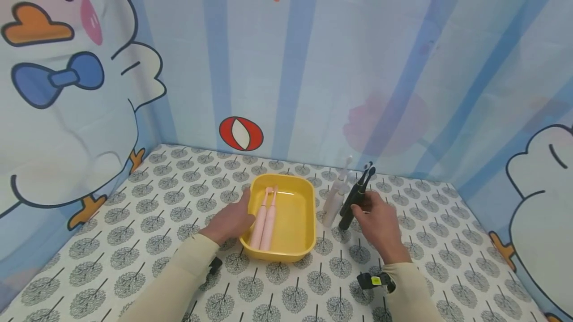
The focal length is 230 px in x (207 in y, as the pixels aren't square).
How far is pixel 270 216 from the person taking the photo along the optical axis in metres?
0.564

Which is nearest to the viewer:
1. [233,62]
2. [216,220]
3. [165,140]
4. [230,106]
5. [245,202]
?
[216,220]

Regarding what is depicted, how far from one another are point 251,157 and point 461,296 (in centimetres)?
65.0

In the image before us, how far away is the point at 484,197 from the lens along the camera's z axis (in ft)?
2.232

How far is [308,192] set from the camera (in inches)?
23.96

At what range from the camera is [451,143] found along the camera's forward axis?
0.682 meters

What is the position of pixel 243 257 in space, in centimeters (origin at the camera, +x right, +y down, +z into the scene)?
(-9.4, 23.0, 49.9)

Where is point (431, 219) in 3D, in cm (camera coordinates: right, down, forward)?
(40.7, 18.3, 65.4)

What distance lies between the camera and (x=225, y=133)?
733 millimetres

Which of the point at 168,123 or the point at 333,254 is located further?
the point at 168,123

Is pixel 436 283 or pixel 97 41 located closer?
pixel 97 41

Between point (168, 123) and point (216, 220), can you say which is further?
point (168, 123)

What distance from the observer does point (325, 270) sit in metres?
0.498

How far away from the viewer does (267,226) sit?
54.2 centimetres

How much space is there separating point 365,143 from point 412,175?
228 millimetres

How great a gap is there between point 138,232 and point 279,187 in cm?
34.7

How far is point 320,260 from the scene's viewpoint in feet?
1.691

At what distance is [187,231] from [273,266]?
0.213 metres

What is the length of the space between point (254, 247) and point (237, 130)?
39.1 cm

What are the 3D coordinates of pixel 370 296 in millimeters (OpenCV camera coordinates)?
(169, 302, 468)

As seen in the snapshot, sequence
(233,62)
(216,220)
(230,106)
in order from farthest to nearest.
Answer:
1. (230,106)
2. (233,62)
3. (216,220)

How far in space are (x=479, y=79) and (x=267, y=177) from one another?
59.5cm

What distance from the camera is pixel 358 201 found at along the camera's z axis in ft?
1.690
